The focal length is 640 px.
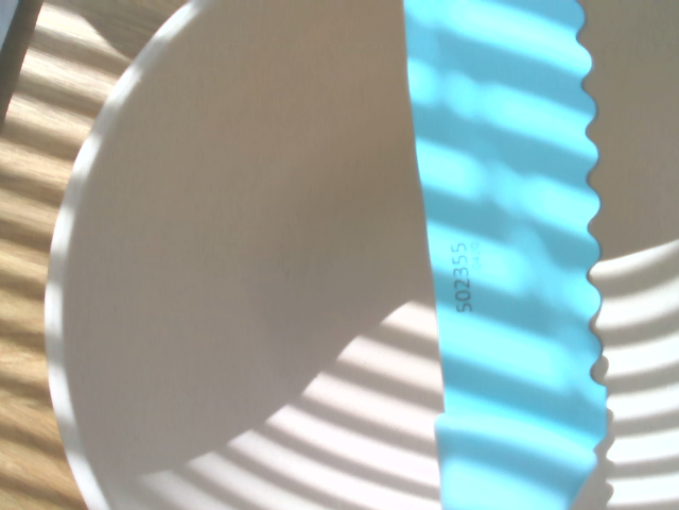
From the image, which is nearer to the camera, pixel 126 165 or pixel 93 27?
pixel 126 165

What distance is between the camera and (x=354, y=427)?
0.25 metres

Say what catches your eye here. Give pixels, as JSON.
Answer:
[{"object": "knife", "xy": [509, 267]}]

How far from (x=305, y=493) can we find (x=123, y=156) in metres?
0.13

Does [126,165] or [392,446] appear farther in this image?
[392,446]

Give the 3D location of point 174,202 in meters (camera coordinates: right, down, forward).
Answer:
(-0.051, -0.017, 0.201)

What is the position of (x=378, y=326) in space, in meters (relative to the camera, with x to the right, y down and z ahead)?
(0.015, 0.027, 0.250)

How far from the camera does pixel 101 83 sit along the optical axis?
26.1 centimetres

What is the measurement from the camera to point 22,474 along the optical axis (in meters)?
0.26

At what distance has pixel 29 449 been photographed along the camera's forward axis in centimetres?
26.2

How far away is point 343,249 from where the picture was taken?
24.8cm

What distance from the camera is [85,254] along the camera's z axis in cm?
17.2

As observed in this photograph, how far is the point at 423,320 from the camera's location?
251mm

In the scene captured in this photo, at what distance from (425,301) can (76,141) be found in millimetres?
154

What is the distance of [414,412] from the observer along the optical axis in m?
0.25

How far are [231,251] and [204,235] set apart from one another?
0.046ft

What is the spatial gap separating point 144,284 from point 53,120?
0.11 metres
